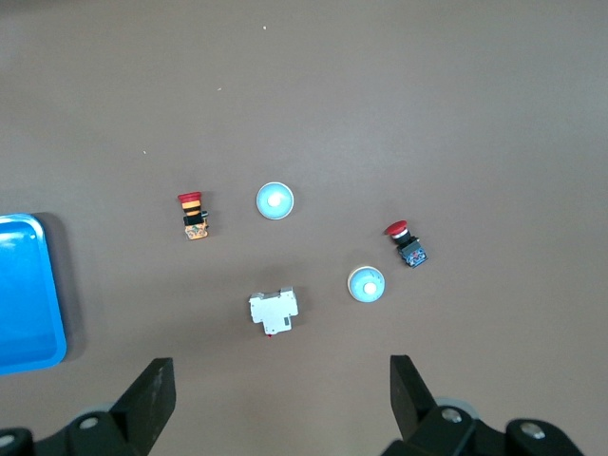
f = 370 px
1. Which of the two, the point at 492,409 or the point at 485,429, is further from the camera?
the point at 492,409
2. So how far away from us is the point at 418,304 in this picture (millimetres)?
about 658 millimetres
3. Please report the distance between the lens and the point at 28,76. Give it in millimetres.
about 605 millimetres
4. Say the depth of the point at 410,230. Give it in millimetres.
about 646 millimetres
